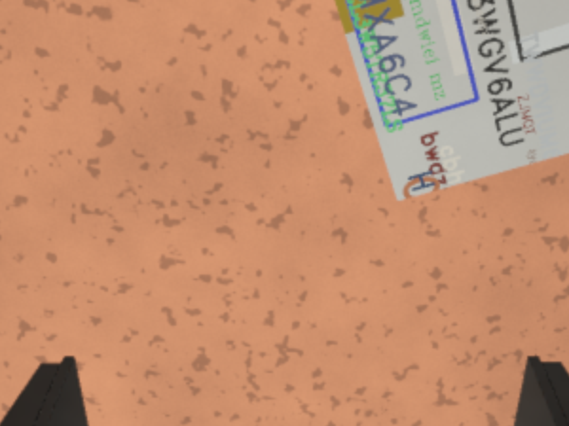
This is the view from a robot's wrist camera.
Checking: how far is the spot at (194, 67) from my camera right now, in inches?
8.0 in.
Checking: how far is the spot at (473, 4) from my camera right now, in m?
0.167 m.
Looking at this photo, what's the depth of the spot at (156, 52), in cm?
20.1 cm.
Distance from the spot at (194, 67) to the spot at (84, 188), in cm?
5.5 cm.
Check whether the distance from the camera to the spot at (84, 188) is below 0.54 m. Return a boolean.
True
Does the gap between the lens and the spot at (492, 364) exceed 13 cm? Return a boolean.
True
